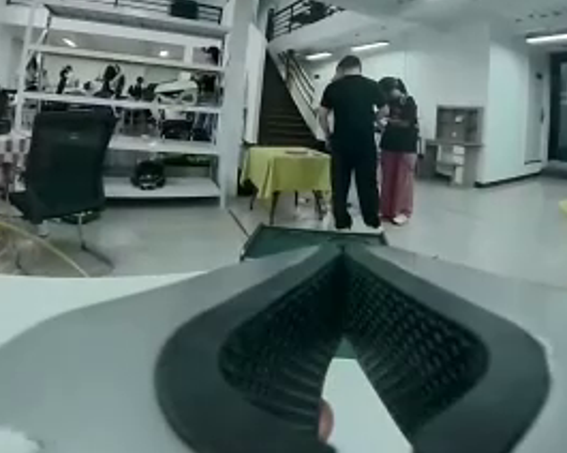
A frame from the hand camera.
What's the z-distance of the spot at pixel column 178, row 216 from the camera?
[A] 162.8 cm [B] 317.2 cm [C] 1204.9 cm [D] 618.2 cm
[B] 317.2 cm
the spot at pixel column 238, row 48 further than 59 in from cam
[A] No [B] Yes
[B] Yes
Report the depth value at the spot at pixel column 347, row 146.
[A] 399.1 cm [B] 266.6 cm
[B] 266.6 cm
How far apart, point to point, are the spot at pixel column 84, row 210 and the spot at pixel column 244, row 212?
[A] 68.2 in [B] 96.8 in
[A] 68.2 in
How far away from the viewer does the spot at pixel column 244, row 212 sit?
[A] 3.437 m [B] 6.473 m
[A] 3.437 m
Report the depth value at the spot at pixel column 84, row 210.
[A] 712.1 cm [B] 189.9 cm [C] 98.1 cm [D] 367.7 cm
[B] 189.9 cm
